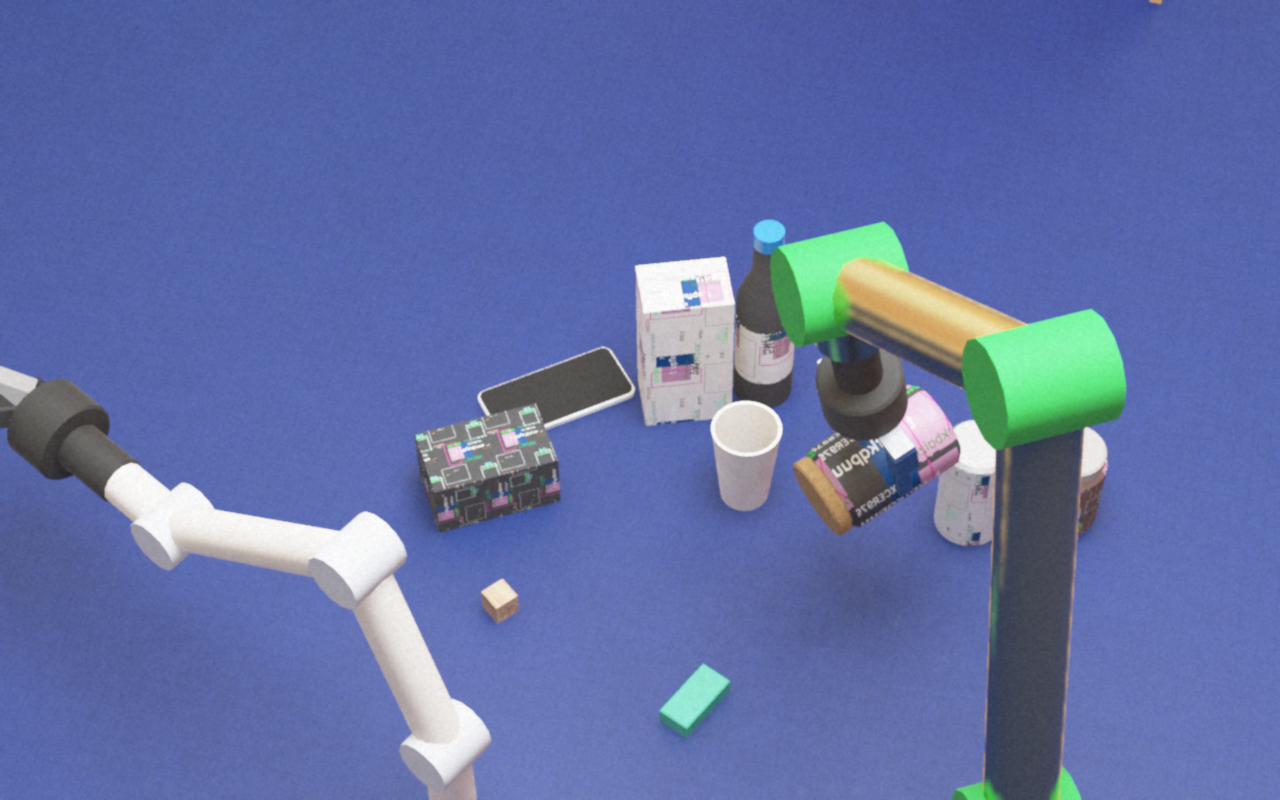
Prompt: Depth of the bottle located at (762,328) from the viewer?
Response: 7.4 feet.

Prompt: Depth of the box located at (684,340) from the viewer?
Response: 7.4 feet.

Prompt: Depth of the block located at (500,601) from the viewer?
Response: 7.2 feet.

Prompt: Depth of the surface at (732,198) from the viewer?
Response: 8.4 feet.

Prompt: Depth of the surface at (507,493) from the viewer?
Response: 7.4 feet.

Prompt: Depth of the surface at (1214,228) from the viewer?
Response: 8.3 feet.

